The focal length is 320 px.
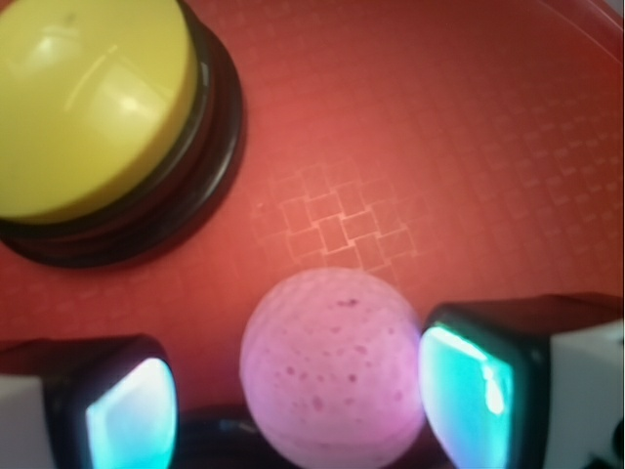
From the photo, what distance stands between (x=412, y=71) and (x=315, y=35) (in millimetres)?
34

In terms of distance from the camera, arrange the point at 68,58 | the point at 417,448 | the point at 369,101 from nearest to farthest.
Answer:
the point at 68,58, the point at 417,448, the point at 369,101

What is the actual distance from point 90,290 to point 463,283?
105mm

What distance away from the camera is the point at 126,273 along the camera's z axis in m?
0.089

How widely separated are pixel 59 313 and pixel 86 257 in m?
0.022

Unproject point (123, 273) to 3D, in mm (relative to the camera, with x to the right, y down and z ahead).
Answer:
(-49, 10, 89)

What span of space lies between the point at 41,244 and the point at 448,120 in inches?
4.76

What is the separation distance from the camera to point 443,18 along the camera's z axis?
0.356ft

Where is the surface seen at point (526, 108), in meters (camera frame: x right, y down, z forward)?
(0.077, -0.044, 0.102)

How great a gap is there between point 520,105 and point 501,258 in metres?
0.054

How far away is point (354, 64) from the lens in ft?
0.339

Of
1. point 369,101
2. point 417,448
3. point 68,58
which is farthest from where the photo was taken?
point 369,101

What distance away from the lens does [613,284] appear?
0.299 feet

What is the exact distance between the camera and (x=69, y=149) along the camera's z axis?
0.060 metres

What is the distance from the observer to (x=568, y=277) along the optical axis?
9.1cm

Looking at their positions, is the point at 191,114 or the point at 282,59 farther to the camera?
the point at 282,59

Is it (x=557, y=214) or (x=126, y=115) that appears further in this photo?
(x=557, y=214)

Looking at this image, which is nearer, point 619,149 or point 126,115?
point 126,115

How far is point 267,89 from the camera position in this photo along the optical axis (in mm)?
101

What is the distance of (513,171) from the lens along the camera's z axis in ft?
0.320

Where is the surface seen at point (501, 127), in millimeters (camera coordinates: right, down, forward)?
(66, -36, 101)

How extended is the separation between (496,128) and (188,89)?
94mm

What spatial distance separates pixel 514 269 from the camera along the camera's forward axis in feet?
0.300
